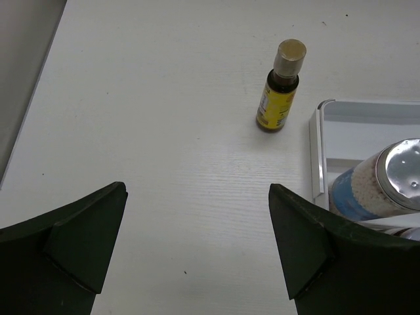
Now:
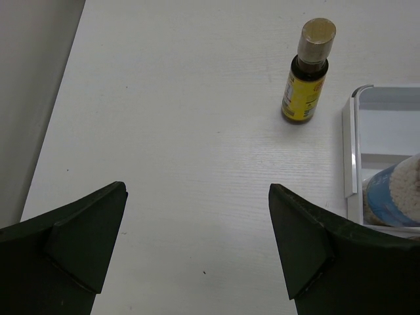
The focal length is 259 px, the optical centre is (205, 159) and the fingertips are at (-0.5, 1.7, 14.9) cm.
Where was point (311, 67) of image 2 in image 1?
[285, 80]
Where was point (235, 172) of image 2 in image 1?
[214, 176]
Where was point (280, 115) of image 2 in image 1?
[255, 124]
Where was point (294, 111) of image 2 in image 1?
[269, 120]
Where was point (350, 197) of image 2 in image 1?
[318, 197]
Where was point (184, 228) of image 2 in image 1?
[164, 232]
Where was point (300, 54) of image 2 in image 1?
[275, 69]
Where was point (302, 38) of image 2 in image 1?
[278, 55]
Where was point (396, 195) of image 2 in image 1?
[356, 191]
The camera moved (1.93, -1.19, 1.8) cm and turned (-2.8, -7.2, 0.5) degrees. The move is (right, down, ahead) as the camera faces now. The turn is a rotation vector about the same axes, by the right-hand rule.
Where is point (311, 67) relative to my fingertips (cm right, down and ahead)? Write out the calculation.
Same point in image 1: (285, 80)
Lens distortion: small
Corrected for the turn = (285, 80) rotated by (2.8, 7.2, -0.5) degrees = (323, 61)
Disparity in x = 323 − 311 = 12 px
Pixels from centre = 323 − 205 = 118 px
Depth = (focal length × move right − pixels from centre × move ahead) ÷ disparity = (259 × 1.93 − 118 × 1.8) ÷ 12 = (499.87 − 212.4) ÷ 12 = 287.47 ÷ 12 = 24.0 cm
Right of the camera ≈ 10.0 cm
Down from the camera ≈ -8.7 cm
From the fingertips = (right, down, depth) − fingertips = (10.0, -8.7, 24.0) − (-0.5, 1.7, 14.9) = (10.5, -10.4, 9.1) cm
If I closed now, would that point be between the fingertips? no
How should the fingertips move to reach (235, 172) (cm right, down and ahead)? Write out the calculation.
Same point in image 1: (214, 176)
Lens distortion: small
Corrected for the turn = (214, 176) rotated by (2.8, 7.2, -0.5) degrees = (247, 163)
Disparity in x = 247 − 235 = 12 px
Pixels from centre = 247 − 205 = 42 px
Depth = (focal length × move right − pixels from centre × move ahead) ÷ disparity = (259 × 1.93 − 42 × 1.8) ÷ 12 = (499.87 − 75.6) ÷ 12 = 424.27 ÷ 12 = 35.4 cm
Right of the camera = (x − centre x) × depth ÷ focal length = (235 − 205) × 35.4 ÷ 259 = 4.1 cm
Down from the camera = (y − centre y) × depth ÷ focal length = (172 − 159) × 35.4 ÷ 259 = 1.8 cm
From the fingertips = (right, down, depth) − fingertips = (4.1, 1.8, 35.4) − (-0.5, 1.7, 14.9) = (4.6, 0.1, 20.5) cm
If I closed now, would that point be between the fingertips? no
